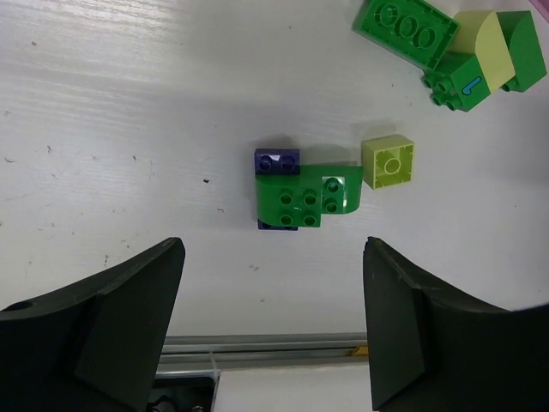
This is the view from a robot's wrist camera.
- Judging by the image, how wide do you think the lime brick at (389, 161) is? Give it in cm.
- 3.6 cm.
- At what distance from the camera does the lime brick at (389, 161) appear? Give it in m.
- 0.245 m.
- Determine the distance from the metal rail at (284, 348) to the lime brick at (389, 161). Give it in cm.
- 22.2 cm.
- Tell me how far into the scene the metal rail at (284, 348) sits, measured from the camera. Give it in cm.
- 35.3 cm.
